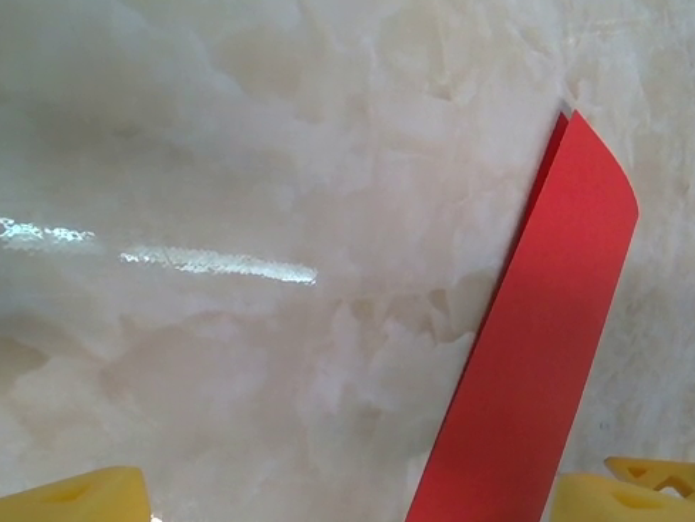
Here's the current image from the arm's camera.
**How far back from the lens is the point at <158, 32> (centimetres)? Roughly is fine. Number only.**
12

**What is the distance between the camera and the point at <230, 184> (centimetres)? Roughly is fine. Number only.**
14

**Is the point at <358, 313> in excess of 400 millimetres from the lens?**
no

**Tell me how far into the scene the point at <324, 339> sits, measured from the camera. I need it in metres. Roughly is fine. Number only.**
0.17

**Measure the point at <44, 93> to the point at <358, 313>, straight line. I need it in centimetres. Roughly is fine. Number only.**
10

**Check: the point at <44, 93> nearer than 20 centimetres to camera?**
yes

